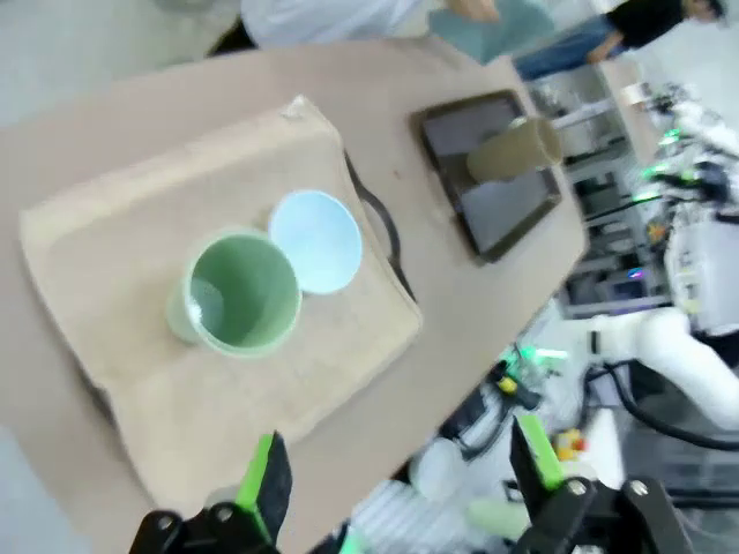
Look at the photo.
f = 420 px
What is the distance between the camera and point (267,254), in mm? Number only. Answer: 307
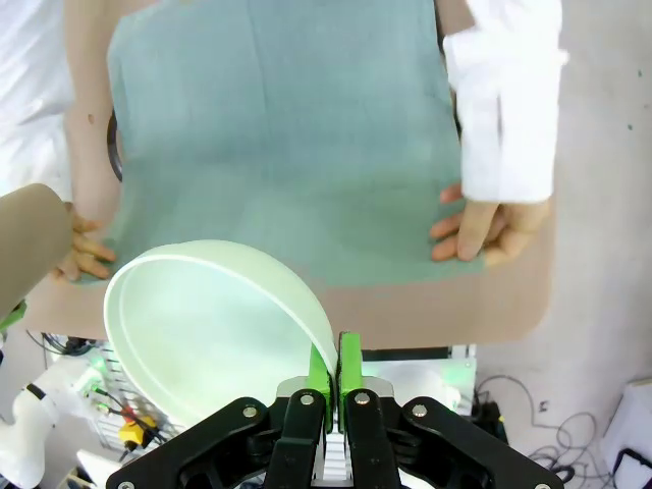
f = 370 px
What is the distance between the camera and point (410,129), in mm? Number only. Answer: 361
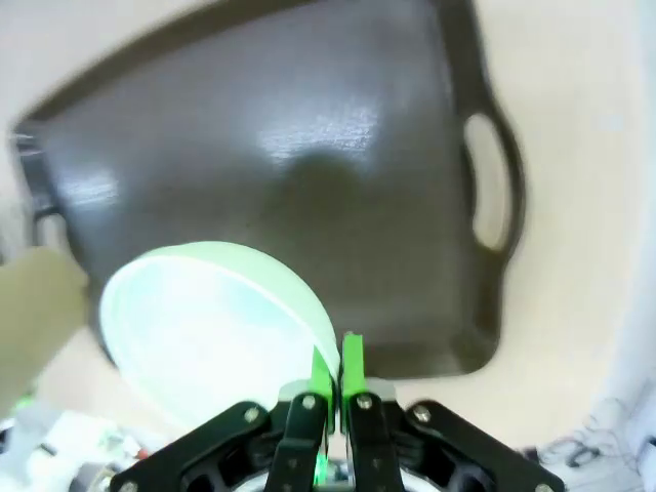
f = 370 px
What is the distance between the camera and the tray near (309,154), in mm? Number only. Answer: 232
